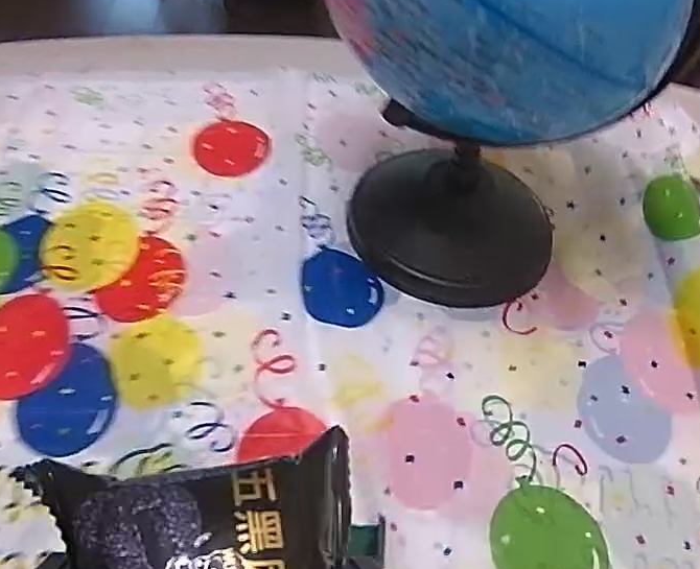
In three-dimensional space, how far apart are pixel (116,101) and pixel (402,518) in cm? Answer in JSON.
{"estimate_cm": 28.5}
Between pixel (116,101) and pixel (180,392), which is further from where the shot was taken? Answer in JSON.
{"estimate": "pixel (116,101)"}
Please identify which of pixel (595,250) and pixel (294,491) is nearest the camera. Answer in JSON.
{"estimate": "pixel (294,491)"}
Pixel (557,434) — depth in cm? Answer in JSON.
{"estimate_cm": 29.6}
Could you estimate how far pixel (402,518) is from the camera in cm? Answer in JSON.
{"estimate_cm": 26.6}
I'd like the distance from the camera to pixel (37,408). Give it in cm. Answer in JSON.
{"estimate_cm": 28.2}
Next, the distance between pixel (294,491) and pixel (557,434). Give it in cm. Answer in JSON.
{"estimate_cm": 18.9}
